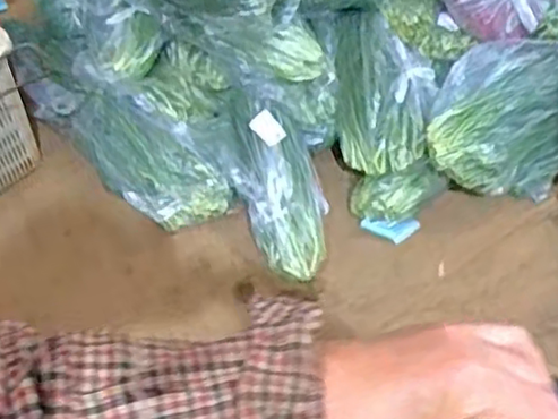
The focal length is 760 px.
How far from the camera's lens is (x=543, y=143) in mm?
1620

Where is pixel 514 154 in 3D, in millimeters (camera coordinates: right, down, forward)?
(483, -114, 1577)

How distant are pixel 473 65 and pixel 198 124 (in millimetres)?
644

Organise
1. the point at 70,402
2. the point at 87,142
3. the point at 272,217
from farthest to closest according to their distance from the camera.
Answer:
the point at 87,142
the point at 272,217
the point at 70,402

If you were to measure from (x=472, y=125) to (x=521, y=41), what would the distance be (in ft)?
0.832

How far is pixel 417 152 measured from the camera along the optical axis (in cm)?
161.7

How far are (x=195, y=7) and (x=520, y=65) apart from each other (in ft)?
2.386

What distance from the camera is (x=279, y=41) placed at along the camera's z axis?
67.54 inches

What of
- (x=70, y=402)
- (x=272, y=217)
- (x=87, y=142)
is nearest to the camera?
(x=70, y=402)

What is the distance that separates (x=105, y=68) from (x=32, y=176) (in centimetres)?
32.6

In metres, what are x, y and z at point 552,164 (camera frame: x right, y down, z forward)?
(0.591, -0.098, 1.665)

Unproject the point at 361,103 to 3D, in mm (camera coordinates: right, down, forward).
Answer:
(189, -242, 1738)

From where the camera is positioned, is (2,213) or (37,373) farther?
(2,213)

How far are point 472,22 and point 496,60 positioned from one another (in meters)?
0.153

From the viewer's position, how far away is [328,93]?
177.2cm

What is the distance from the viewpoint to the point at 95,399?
31.6 centimetres

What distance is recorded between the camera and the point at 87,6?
200.4 cm

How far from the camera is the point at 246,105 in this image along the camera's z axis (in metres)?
1.735

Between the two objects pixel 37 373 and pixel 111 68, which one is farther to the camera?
pixel 111 68

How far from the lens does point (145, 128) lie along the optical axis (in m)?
1.825

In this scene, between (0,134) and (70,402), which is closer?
(70,402)

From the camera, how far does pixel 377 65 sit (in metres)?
1.644

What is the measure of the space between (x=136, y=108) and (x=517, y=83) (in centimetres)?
87.2
